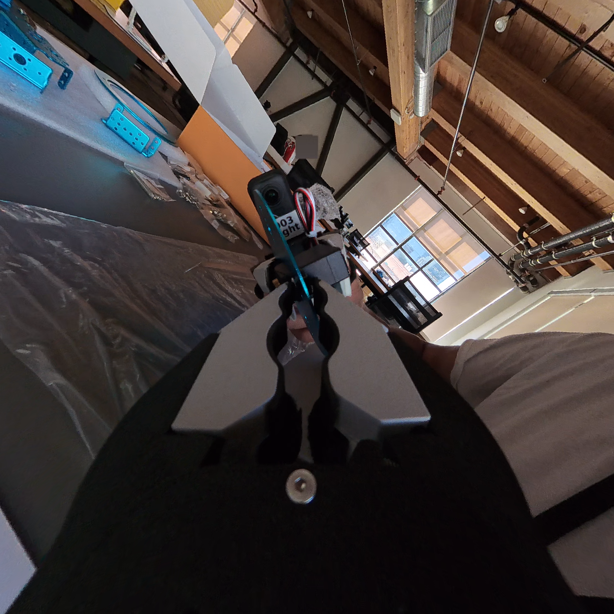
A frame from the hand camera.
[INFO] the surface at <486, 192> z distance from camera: 482.9 cm.
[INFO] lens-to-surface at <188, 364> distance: 8.2 cm.
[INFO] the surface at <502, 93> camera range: 297.9 cm.
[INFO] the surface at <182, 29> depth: 45.7 cm.
